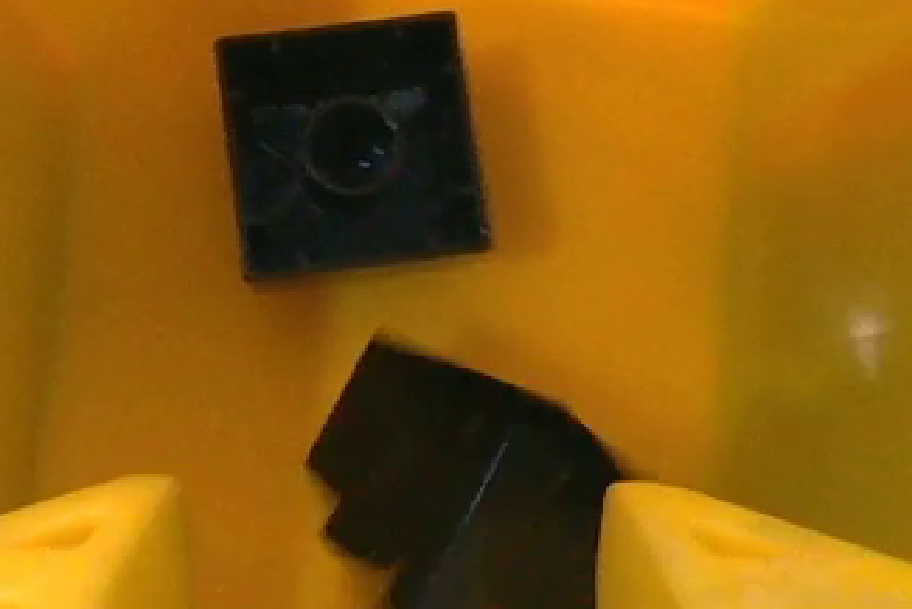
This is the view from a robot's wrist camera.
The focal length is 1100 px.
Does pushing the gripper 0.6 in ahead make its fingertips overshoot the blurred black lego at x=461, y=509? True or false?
False
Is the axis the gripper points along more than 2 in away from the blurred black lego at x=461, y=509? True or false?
False
